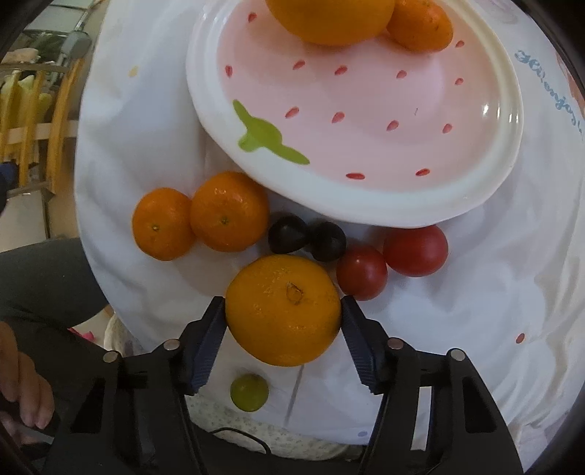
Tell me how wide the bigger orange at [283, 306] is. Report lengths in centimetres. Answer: 5.5 centimetres
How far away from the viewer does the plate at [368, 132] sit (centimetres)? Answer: 10.5 centimetres
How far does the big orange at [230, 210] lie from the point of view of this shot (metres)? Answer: 0.104 metres
